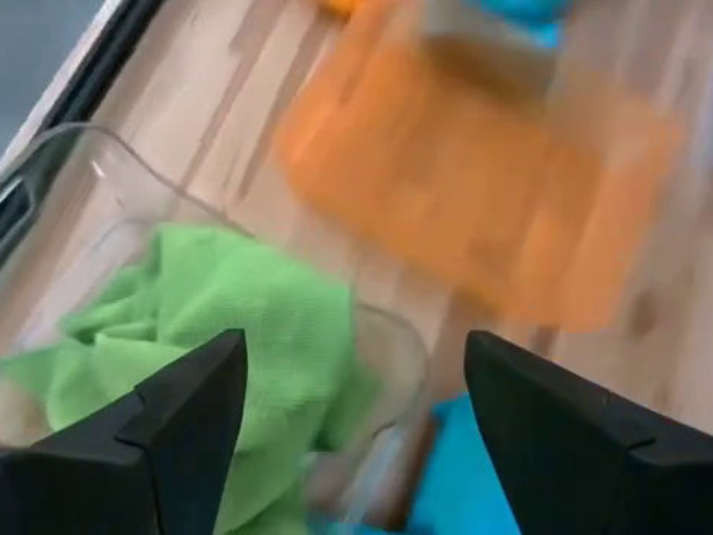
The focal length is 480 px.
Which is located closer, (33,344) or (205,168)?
(33,344)

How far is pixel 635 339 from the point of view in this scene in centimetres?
39.2

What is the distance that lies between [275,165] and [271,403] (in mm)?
220

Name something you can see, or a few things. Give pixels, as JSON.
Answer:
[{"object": "clear basket", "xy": [17, 223]}, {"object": "cloth", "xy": [225, 321]}]

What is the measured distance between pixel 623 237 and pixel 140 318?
376 millimetres

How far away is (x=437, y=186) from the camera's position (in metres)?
0.397

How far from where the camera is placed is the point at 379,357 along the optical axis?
0.356 m

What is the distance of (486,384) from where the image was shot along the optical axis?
97 mm

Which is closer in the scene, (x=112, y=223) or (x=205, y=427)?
(x=205, y=427)

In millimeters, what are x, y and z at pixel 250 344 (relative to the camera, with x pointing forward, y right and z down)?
(223, -50, 36)

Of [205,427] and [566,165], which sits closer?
[205,427]

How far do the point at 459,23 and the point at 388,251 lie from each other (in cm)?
20.6

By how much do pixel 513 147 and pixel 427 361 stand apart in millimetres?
196

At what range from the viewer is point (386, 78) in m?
0.414

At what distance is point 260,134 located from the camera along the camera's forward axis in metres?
0.384

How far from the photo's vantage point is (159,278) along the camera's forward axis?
10.19 inches

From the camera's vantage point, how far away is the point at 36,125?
13.59 inches

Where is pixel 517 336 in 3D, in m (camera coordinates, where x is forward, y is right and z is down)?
(0.377, 0.122, 0.053)
